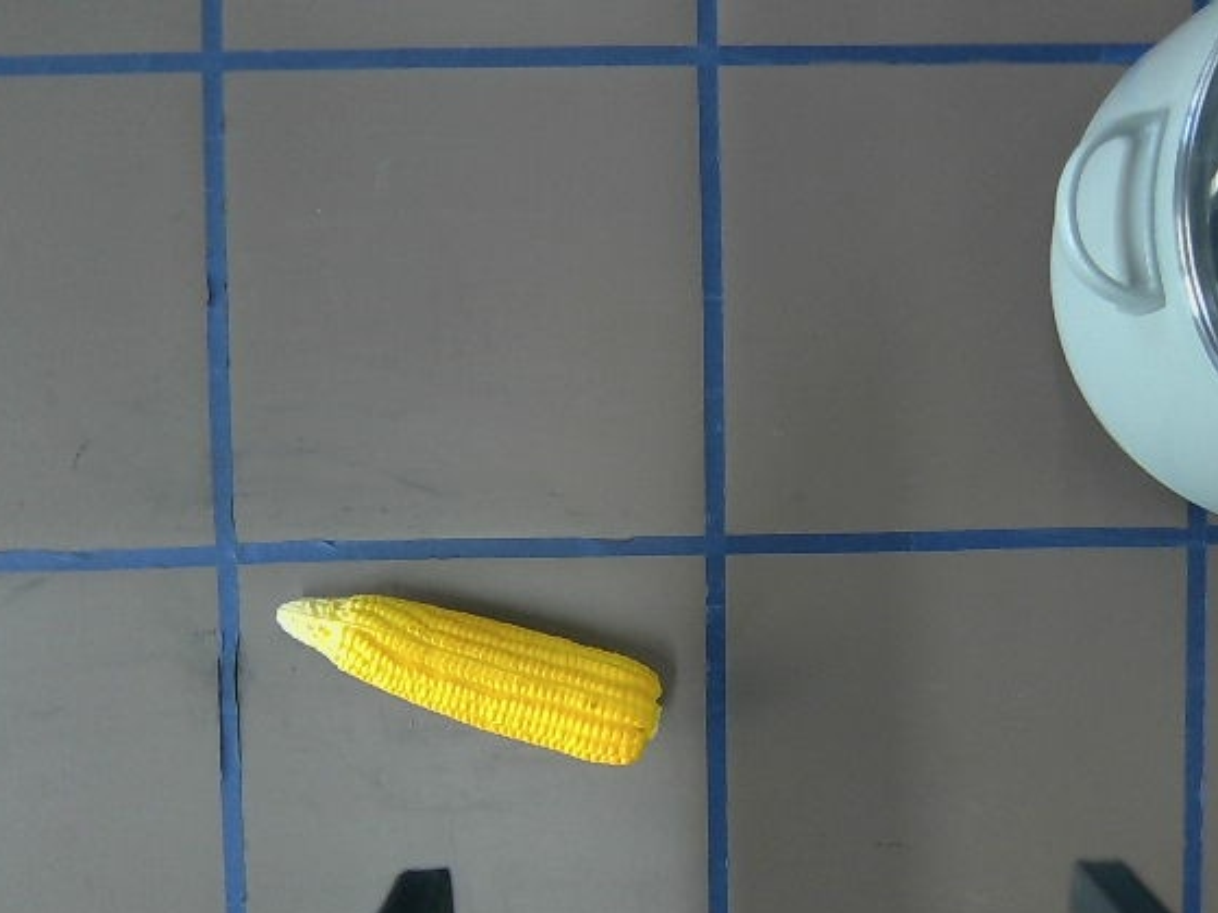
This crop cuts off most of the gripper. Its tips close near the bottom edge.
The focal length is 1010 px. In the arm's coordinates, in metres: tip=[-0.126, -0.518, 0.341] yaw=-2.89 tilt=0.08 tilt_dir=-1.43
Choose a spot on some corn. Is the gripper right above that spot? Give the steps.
Corn: at (585, 702)
Where the gripper would land: (695, 626)
Gap right in the picture ≈ -0.051 m
Gap up in the picture ≈ -0.028 m
Picture right, in the arm's axes = (cos(yaw), sin(yaw)) = (cos(-2.89), sin(-2.89)) = (-0.969, -0.249)
Picture up, in the arm's axes = (-sin(yaw), cos(yaw)) = (0.249, -0.969)
Move = gap right · picture right + gap up · picture up = -0.051 · (-0.969, -0.249) + (-0.028) · (0.249, -0.969) = (0.042, 0.040) m
New position = tip + move = (-0.126, -0.518) + (0.042, 0.040) = (-0.084, -0.478) m
Distance to move = √(0.042² + 0.040²) = 0.058 m
Lined up (within 0.02 m)? 0.058 ≥ 0.02, so no
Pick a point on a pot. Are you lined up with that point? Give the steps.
Pot: at (1208, 240)
Where the gripper would land: (695, 626)
Gap right in the picture ≈ 0.182 m
Gap up in the picture ≈ 0.154 m
Picture right, in the arm's axes = (cos(yaw), sin(yaw)) = (cos(-2.89), sin(-2.89)) = (-0.969, -0.249)
Picture up, in the arm's axes = (-sin(yaw), cos(yaw)) = (0.249, -0.969)
Move = gap right · picture right + gap up · picture up = 0.182 · (-0.969, -0.249) + 0.154 · (0.249, -0.969) = (-0.138, -0.195) m
New position = tip + move = (-0.126, -0.518) + (-0.138, -0.195) = (-0.264, -0.713) m
Distance to move = √((-0.138)² + (-0.195)²) = 0.239 m
Lined up (within 0.02 m)? 0.239 ≥ 0.02, so no
